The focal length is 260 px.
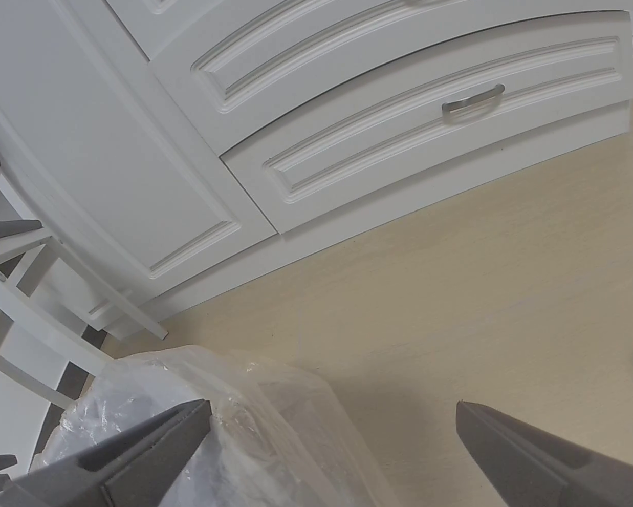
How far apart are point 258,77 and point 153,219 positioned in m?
0.34

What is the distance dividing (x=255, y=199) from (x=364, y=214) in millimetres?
202

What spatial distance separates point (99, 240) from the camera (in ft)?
1.69

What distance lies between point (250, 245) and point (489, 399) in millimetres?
475

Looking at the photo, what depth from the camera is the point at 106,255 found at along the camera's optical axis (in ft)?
1.78

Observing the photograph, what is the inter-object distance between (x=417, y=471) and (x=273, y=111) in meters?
0.48

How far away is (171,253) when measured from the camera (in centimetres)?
54.8

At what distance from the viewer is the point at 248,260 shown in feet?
1.88

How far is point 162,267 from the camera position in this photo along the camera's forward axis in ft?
1.88

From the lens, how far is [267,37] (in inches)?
11.66

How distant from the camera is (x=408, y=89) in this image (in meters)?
0.34

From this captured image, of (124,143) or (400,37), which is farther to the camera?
(124,143)

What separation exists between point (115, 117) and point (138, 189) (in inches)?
5.45

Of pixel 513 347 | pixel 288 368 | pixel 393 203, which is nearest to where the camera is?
pixel 513 347

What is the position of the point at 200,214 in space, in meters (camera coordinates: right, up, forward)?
(-0.221, 0.076, 0.485)

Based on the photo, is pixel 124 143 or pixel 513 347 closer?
pixel 513 347

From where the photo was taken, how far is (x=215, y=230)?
511 mm

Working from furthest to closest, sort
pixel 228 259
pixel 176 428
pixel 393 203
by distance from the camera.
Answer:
pixel 228 259
pixel 393 203
pixel 176 428

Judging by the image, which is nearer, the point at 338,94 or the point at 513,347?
the point at 513,347

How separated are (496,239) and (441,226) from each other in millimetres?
101

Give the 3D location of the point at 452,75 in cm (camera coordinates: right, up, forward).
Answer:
(19.4, 26.4, 32.2)

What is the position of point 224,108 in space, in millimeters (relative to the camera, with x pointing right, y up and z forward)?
(-135, 213, 358)

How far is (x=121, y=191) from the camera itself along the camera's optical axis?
0.44m
